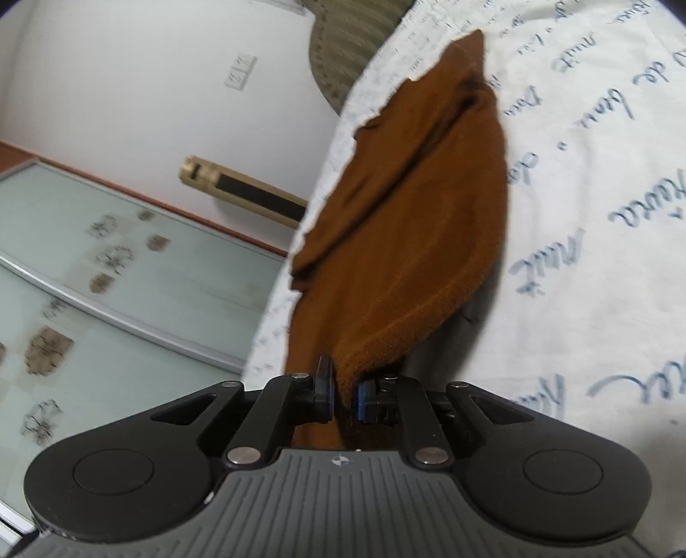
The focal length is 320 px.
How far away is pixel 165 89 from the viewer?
3.721 ft

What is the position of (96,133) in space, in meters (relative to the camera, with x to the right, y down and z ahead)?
(-1.312, -0.814, 1.167)

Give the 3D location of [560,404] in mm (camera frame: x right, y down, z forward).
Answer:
(91, 49, 106)

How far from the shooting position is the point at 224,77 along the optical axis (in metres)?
1.153

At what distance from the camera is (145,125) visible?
47.65 inches

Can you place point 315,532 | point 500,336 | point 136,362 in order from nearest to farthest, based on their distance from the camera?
point 315,532 < point 500,336 < point 136,362

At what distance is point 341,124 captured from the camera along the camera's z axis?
0.800 meters

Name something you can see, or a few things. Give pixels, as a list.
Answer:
- sweater (419,206)

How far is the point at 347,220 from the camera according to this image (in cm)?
42.2

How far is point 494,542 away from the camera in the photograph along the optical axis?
0.034 meters

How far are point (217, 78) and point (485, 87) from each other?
1.396 m

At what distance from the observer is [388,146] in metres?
0.402

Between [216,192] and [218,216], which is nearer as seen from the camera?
[216,192]

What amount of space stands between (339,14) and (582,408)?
4.999ft

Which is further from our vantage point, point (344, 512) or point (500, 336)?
point (500, 336)

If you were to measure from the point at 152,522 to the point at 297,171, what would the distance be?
60.07 inches

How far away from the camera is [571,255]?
12.1 cm

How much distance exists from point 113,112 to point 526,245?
182.9 cm
